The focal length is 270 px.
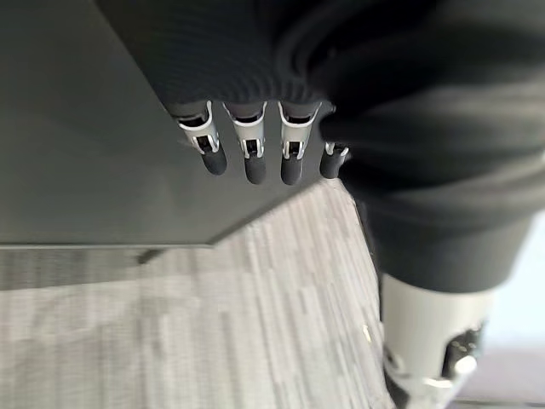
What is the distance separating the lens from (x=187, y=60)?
0.07 meters

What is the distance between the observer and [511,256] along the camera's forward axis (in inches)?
2.45

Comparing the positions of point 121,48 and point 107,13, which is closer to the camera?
point 107,13

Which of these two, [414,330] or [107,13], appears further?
[414,330]

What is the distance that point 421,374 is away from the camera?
8.6cm

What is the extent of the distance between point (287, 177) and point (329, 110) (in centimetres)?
4.8

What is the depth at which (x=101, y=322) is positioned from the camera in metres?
0.51

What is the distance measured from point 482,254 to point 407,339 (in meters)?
0.04

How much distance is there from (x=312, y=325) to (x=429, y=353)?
34.91 inches

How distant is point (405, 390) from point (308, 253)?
910mm

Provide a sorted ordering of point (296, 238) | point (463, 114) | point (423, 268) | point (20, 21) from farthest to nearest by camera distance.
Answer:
point (296, 238)
point (20, 21)
point (423, 268)
point (463, 114)

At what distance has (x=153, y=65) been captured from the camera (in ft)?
0.23

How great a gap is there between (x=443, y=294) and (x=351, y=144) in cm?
4.6

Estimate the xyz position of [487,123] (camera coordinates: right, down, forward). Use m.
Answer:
(0.036, -0.017, 0.046)

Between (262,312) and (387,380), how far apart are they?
2.412 feet

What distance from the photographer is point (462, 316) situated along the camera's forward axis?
0.07 meters

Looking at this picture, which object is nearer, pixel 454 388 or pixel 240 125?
pixel 454 388

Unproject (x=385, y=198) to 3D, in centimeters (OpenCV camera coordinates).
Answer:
(2.5, -0.5, 6.3)

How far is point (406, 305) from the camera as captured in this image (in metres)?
0.08

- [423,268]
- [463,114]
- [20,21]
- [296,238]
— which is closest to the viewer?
[463,114]

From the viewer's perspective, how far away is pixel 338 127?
0.06 meters

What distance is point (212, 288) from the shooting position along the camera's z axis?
709 mm

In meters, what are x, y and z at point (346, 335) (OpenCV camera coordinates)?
(0.250, 0.420, 0.982)
